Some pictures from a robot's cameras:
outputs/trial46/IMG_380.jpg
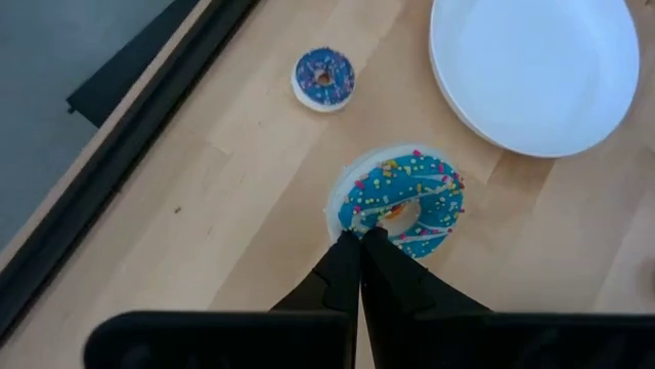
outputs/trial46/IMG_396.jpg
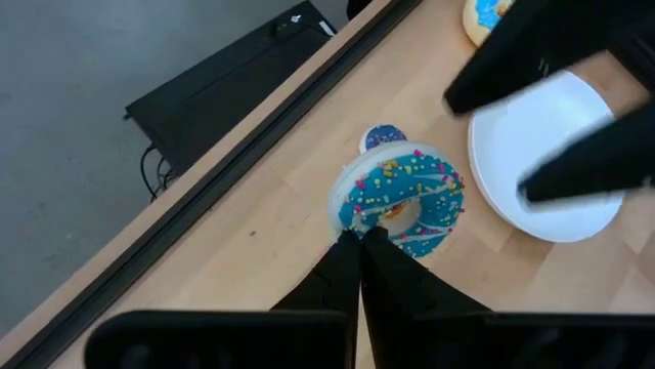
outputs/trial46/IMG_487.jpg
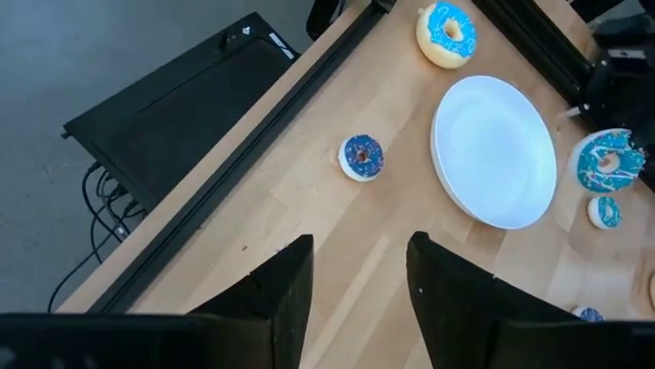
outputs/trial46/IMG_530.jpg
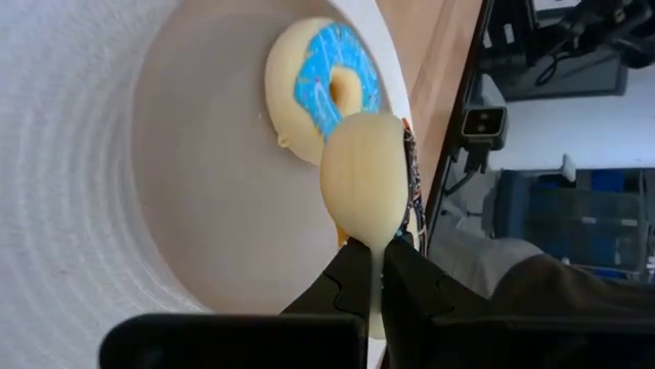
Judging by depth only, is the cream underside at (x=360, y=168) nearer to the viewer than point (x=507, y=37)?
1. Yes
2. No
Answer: 1. Yes
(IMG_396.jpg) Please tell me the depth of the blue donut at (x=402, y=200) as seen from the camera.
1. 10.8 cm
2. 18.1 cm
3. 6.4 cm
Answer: 1. 10.8 cm
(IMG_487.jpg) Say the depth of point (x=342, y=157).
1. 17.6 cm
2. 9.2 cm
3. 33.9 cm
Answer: 3. 33.9 cm
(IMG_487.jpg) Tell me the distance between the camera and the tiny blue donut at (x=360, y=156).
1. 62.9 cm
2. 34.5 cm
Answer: 2. 34.5 cm
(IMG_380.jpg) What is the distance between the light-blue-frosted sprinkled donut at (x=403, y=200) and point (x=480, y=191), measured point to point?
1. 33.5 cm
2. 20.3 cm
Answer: 2. 20.3 cm
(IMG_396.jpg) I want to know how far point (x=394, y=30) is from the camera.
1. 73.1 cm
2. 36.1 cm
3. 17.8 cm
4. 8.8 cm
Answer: 2. 36.1 cm
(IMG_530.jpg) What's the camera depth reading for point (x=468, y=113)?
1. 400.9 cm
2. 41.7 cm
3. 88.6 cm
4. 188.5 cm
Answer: 2. 41.7 cm
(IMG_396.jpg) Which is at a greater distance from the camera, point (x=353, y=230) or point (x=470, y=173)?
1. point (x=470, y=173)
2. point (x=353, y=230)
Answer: 1. point (x=470, y=173)
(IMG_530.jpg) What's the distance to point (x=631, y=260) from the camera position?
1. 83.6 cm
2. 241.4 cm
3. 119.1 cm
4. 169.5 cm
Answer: 2. 241.4 cm
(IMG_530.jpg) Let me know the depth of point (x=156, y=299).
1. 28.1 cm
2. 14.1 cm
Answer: 2. 14.1 cm
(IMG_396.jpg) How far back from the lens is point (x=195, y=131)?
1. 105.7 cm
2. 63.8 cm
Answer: 2. 63.8 cm
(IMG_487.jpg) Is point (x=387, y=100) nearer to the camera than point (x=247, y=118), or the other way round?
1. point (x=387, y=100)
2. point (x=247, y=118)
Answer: 2. point (x=247, y=118)
